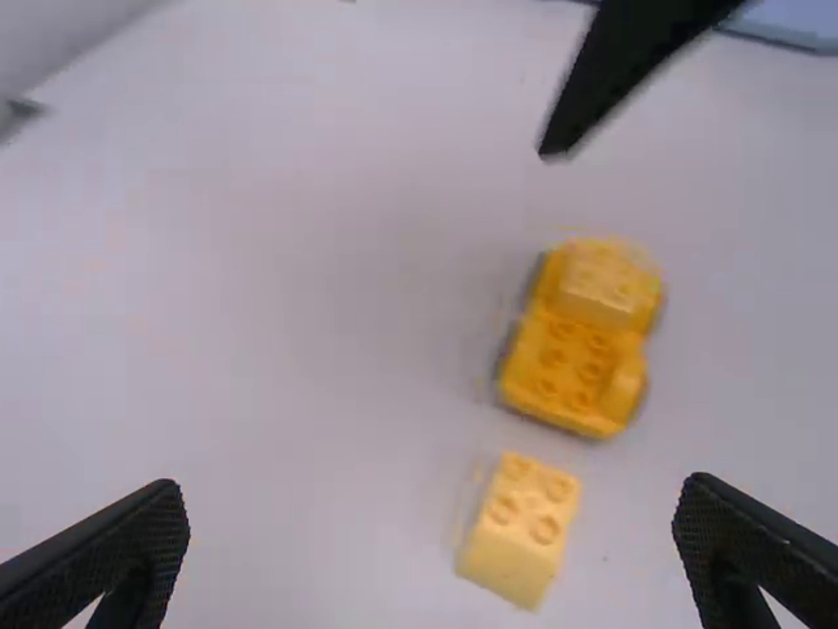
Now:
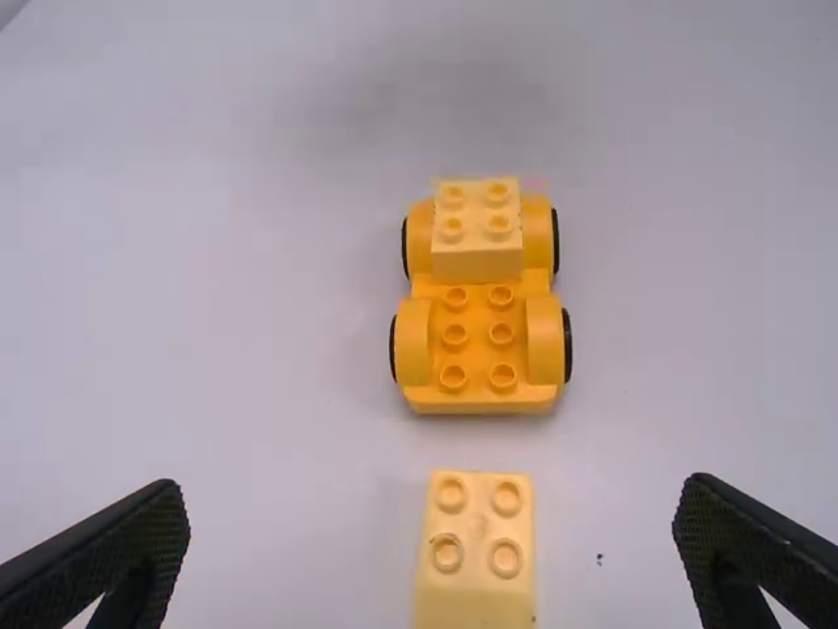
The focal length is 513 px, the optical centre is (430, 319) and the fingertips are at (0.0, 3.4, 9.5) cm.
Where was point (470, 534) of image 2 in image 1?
[525, 503]
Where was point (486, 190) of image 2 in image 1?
[622, 262]
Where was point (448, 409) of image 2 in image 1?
[532, 410]
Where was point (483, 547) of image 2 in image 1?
[532, 515]
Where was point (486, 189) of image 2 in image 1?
[622, 261]
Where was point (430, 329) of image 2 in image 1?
[539, 346]
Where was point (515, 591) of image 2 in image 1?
[545, 555]
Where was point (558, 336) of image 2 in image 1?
[635, 390]
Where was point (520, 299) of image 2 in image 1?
[613, 350]
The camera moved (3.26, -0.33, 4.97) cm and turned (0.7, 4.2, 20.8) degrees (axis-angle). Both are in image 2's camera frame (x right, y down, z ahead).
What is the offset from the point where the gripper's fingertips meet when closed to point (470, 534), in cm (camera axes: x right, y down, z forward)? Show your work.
Match in image 1: (525, 503)
Lens distortion: small
Corrected for the turn = (525, 503) rotated by (-0.7, -4.2, -20.8) degrees = (547, 469)
Disparity in x = 547 - 470 = 77 px
Pixels from centre = 547 - 430 = 117 px
Depth = (focal length * move right - pixels from centre * move ahead) / disparity = (513 * 3.26 - 117 * 4.97) / 77 = (1672.38 - 581.49) / 77 = 1090.89 / 77 = 14.2 cm
Right of the camera = (x - centre x) * depth / focal length = (470 - 430) * 14.2 / 513 = 1.1 cm
Down from the camera = (y - centre y) * depth / focal length = (534 - 319) * 14.2 / 513 = 6.0 cm
From the fingertips = (right, down, depth) - fingertips = (1.1, 6.0, 14.2) - (0.0, 3.4, 9.5) = (1.1, 2.6, 4.7) cm
Would closing now pinch that exact spot? no
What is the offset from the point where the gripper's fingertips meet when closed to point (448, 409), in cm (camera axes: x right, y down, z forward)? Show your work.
Match in image 1: (532, 410)
Lens distortion: small
Corrected for the turn = (532, 410) rotated by (-0.7, -4.2, -20.8) degrees = (521, 380)
Disparity in x = 521 - 448 = 73 px
Pixels from centre = 521 - 430 = 91 px
Depth = (focal length * move right - pixels from centre * move ahead) / disparity = (513 * 3.26 - 91 * 4.97) / 73 = (1672.38 - 452.27) / 73 = 1220.11 / 73 = 16.7 cm
Right of the camera = (x - centre x) * depth / focal length = (448 - 430) * 16.7 / 513 = 0.6 cm
Down from the camera = (y - centre y) * depth / focal length = (409 - 319) * 16.7 / 513 = 2.9 cm
From the fingertips = (right, down, depth) - fingertips = (0.6, 2.9, 16.7) - (0.0, 3.4, 9.5) = (0.6, -0.5, 7.2) cm
Would closing now pinch that exact spot? no
